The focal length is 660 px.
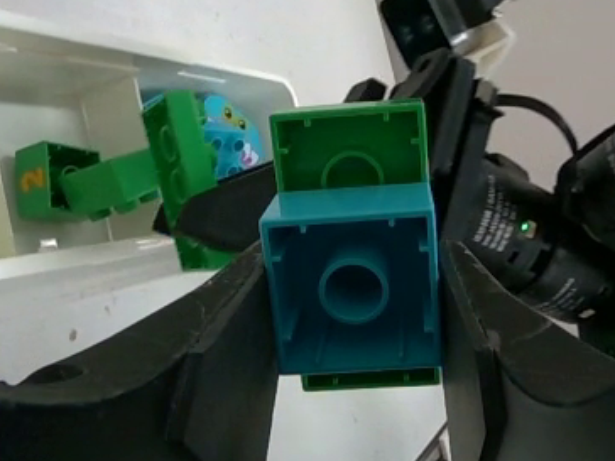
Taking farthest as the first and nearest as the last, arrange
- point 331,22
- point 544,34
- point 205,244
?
point 544,34, point 331,22, point 205,244

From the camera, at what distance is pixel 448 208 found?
0.245 meters

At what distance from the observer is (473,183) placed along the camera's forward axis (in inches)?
9.96

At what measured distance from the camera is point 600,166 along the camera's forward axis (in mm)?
263

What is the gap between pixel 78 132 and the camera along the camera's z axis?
0.350 metres

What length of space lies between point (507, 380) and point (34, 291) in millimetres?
288

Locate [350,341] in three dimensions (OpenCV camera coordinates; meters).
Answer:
(0.009, 0.022, 0.131)

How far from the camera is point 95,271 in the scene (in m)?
0.350

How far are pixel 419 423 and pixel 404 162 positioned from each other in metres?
0.564

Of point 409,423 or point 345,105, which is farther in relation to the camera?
point 409,423

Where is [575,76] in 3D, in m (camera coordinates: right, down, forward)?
(0.327, -0.188, 0.763)

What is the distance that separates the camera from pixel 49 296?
12.78 inches

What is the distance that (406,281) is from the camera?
0.418ft

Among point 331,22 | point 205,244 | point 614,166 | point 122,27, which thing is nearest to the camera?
point 205,244

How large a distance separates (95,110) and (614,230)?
258 millimetres

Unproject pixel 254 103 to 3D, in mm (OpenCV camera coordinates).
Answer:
(-35, -85, 444)

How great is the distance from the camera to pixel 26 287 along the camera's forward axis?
0.315 meters

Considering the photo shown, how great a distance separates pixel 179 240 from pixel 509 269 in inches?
5.42

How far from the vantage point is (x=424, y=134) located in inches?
5.32

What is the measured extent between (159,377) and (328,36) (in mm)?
636

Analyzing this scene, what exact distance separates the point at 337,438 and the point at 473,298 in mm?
436

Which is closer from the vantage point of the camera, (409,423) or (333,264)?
(333,264)

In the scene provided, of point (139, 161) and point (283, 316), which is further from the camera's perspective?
point (139, 161)
